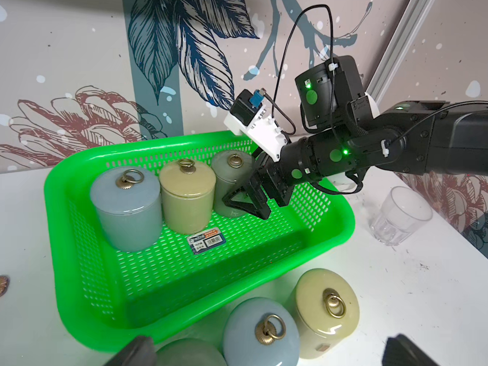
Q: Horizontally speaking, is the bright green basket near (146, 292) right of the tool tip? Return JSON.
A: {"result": false}
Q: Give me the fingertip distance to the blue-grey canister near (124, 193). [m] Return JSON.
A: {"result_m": 0.286}
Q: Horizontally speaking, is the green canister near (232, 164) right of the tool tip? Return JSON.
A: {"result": false}
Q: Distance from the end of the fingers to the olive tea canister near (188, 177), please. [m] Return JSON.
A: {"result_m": 0.293}
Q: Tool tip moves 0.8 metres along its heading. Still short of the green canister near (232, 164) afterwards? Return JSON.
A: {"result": false}
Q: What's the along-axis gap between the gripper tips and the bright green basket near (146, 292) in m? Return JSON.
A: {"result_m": 0.182}
